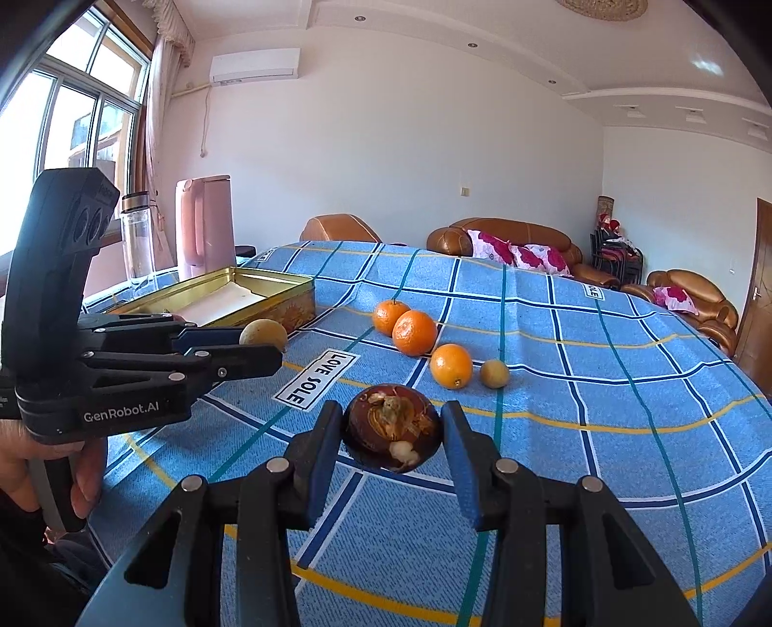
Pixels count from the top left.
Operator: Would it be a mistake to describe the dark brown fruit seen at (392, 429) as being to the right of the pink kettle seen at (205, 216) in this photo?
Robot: no
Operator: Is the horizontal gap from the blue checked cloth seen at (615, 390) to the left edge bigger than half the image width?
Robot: yes
